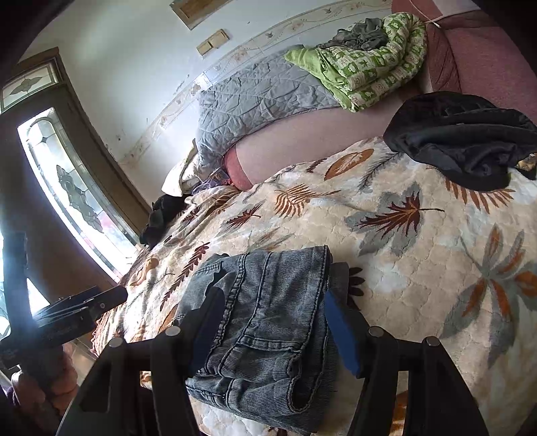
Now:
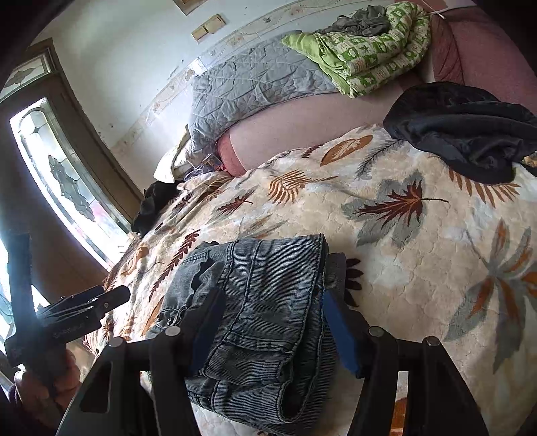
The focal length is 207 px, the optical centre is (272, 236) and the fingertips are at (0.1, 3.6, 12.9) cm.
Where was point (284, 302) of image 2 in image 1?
[293, 307]
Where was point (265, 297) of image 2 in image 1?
[275, 303]
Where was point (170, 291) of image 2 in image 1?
[184, 300]
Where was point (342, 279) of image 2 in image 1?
[345, 286]
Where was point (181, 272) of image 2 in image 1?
[195, 282]
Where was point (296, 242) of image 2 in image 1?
[303, 253]
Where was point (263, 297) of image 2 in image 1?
[274, 303]
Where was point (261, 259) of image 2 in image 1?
[271, 269]
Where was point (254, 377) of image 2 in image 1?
[266, 374]
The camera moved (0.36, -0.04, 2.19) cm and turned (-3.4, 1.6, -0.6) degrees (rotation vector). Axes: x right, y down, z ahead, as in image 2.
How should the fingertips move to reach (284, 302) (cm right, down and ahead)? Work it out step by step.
In image 1: (293, 307)
Lens distortion: small
Without the rotation = (293, 307) rotated by (3.4, -1.6, 0.6) degrees = (286, 294)
Disparity in y = 294 - 302 = -8 px, too small to triangulate
Depth ≈ 19.6 cm
Right of the camera ≈ 1.2 cm
Down from the camera ≈ 6.5 cm
From the fingertips = (right, down, depth) - fingertips = (1.2, 6.5, 19.6) - (0.1, 3.6, 12.9) = (1.1, 2.9, 6.7) cm
Between the fingers? no
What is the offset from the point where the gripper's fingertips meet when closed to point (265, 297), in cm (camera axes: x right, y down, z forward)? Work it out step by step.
In image 1: (275, 303)
Lens distortion: small
Without the rotation = (275, 303) rotated by (3.4, -1.6, 0.6) degrees = (269, 290)
Disparity in y = 290 - 297 = -7 px, too small to triangulate
Depth ≈ 19.9 cm
Right of the camera ≈ -0.6 cm
Down from the camera ≈ 6.0 cm
From the fingertips = (right, down, depth) - fingertips = (-0.6, 6.0, 19.9) - (0.1, 3.6, 12.9) = (-0.7, 2.4, 7.0) cm
Between the fingers? no
